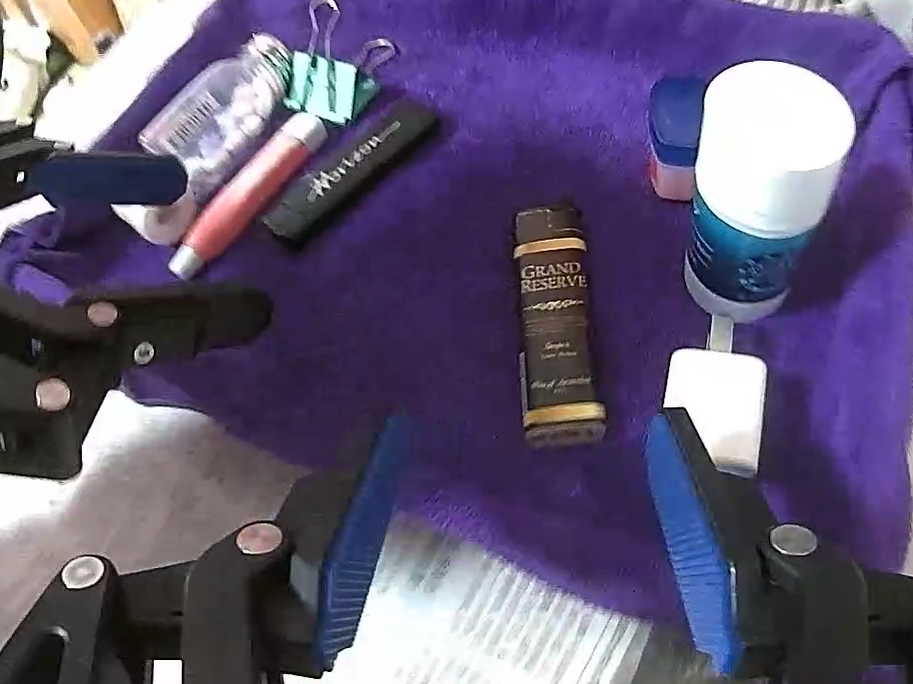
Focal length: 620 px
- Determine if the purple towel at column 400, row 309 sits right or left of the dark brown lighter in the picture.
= left
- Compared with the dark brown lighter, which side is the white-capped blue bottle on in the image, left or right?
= right
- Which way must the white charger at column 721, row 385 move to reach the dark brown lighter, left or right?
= left
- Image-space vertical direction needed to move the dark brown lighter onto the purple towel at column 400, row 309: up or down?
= up
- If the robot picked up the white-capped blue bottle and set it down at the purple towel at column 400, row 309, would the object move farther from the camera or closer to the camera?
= farther
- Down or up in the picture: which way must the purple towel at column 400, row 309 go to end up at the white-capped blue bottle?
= up
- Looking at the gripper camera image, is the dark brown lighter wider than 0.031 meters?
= no
